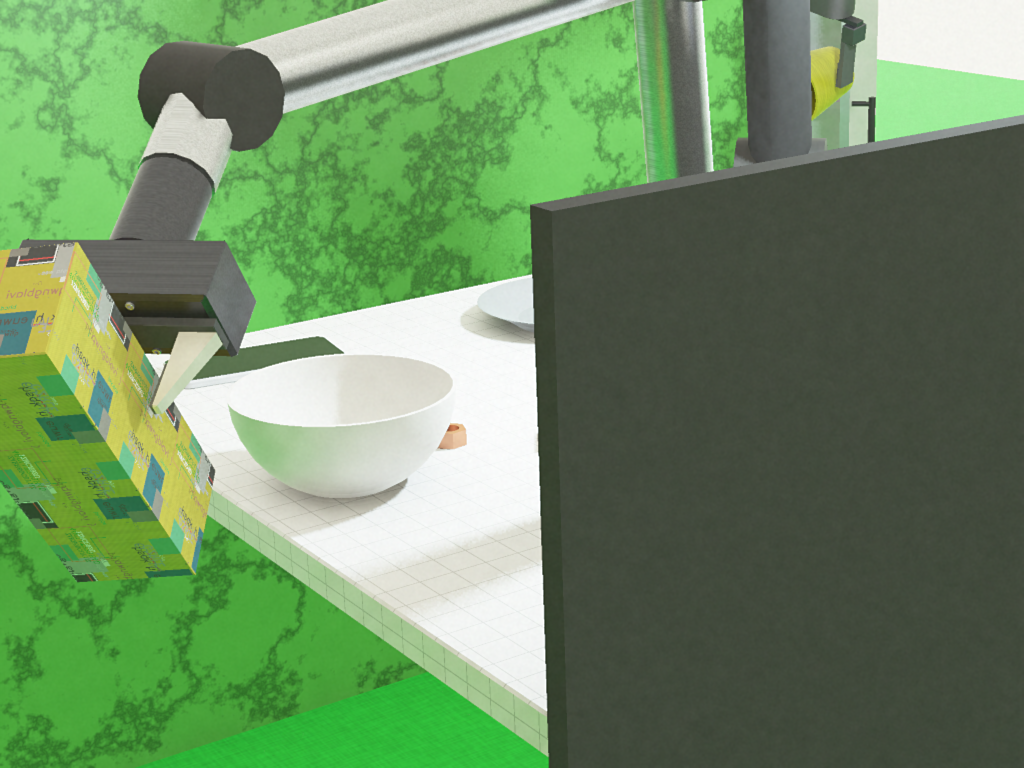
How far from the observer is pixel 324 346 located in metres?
1.757

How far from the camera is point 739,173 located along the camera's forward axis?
3.331 feet

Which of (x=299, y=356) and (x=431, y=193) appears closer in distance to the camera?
(x=299, y=356)

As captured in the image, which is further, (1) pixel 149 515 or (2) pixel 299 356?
(2) pixel 299 356

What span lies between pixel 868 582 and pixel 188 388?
74.3cm

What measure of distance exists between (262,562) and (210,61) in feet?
4.134

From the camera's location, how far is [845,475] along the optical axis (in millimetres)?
1112

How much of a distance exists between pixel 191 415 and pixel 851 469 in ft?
2.255

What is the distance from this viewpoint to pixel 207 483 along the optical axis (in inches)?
42.16

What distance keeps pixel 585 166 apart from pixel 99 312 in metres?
1.510

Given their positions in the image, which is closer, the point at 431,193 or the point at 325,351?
the point at 325,351

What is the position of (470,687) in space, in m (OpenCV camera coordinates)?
(-0.026, 0.187, 1.146)

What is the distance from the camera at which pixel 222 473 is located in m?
1.467

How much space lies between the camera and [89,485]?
3.201ft

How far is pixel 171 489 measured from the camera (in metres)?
1.019

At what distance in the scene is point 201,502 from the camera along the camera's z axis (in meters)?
1.060

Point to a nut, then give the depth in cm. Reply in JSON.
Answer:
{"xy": [454, 437], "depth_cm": 149.7}

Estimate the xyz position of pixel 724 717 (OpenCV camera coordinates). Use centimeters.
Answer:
(12.6, 19.8, 110.5)
